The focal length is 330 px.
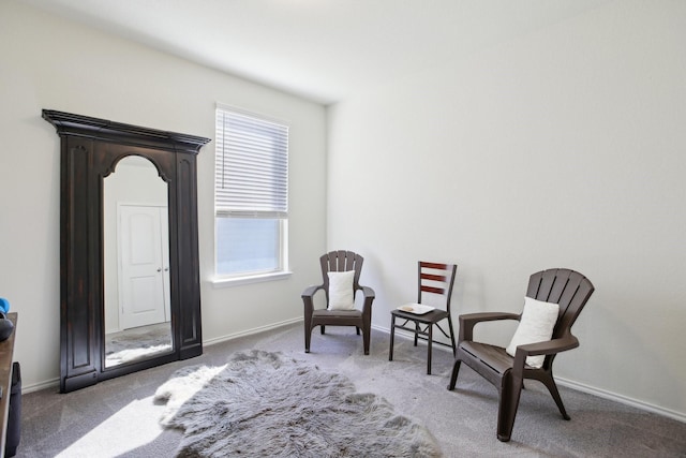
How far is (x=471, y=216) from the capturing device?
332cm

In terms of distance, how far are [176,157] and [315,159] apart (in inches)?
74.0

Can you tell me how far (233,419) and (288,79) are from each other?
3.38m

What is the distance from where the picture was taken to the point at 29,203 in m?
2.56

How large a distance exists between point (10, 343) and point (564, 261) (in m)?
3.64

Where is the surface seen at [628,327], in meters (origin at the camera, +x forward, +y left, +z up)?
(2.47, -2.11, -0.73)

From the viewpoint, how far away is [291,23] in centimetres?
274

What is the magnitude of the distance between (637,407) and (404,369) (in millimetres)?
1684

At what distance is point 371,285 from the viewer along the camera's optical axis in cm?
420

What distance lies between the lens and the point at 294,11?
2.59 metres

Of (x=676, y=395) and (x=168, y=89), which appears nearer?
(x=676, y=395)

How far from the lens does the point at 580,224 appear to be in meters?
2.67

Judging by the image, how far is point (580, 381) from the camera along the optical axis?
269cm

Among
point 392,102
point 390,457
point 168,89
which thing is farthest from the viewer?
point 392,102

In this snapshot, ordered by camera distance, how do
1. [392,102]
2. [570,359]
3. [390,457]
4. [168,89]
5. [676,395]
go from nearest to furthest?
[390,457] < [676,395] < [570,359] < [168,89] < [392,102]

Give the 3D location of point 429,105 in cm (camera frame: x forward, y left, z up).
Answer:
(359, -93, 132)

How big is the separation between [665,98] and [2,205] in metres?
4.79

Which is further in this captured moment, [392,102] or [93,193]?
[392,102]

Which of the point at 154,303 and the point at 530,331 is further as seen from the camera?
the point at 154,303

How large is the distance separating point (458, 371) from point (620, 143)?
2123 millimetres

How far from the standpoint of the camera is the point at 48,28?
2.61 m

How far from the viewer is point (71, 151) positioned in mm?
2633

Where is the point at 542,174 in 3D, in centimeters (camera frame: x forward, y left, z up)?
(286, -171, 47)
